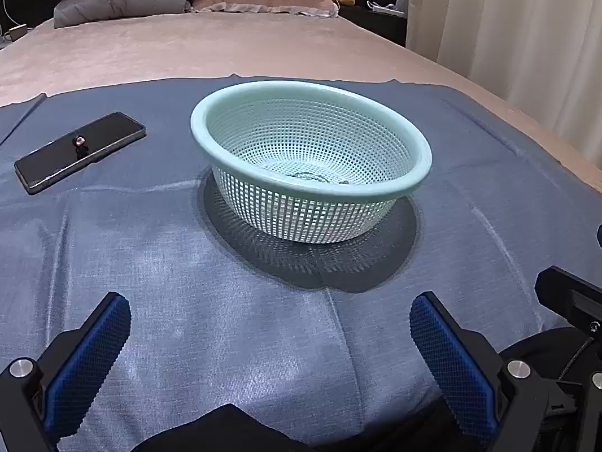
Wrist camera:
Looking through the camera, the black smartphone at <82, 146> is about 36.0 centimetres away.
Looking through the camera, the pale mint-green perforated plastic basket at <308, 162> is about 37.7 centimetres away.
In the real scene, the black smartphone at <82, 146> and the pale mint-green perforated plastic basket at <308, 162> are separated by 26.0 centimetres, point to point.
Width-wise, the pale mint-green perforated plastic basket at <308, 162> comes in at 16.0 centimetres.
